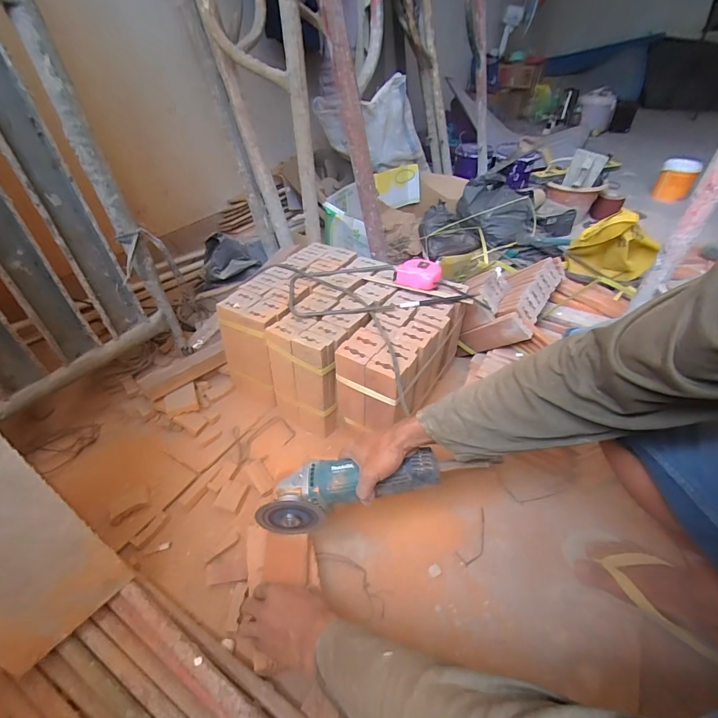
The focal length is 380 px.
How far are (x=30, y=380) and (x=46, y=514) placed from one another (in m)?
0.376

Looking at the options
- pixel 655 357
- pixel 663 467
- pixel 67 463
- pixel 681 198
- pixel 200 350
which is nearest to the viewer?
pixel 655 357

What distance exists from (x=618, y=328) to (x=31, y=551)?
678 mm

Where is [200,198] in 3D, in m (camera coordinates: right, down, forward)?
(-0.614, -0.621, 1.479)

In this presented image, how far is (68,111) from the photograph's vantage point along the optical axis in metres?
0.623

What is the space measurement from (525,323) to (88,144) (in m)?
0.880

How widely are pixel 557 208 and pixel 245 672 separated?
1.712m

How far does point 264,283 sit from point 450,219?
76.3 centimetres

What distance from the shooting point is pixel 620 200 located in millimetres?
1593

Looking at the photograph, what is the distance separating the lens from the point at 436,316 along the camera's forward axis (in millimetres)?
751

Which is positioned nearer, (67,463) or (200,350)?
(67,463)

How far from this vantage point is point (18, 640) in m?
0.449

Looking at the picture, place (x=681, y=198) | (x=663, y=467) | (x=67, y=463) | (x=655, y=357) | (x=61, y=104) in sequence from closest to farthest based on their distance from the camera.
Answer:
1. (x=655, y=357)
2. (x=663, y=467)
3. (x=61, y=104)
4. (x=67, y=463)
5. (x=681, y=198)

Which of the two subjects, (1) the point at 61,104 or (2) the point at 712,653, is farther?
(1) the point at 61,104

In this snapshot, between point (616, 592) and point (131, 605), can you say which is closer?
point (131, 605)

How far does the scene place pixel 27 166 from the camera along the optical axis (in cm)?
61.9

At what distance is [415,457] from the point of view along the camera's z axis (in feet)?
1.784

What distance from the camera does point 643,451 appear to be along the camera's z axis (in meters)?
0.450

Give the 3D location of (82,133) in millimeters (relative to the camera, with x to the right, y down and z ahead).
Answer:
(-466, -382, 647)

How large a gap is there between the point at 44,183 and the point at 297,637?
0.795m

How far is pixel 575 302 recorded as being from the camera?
0.965m

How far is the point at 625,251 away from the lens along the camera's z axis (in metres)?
1.048

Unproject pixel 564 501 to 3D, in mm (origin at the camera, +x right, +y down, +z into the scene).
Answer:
(375, 260, 697)
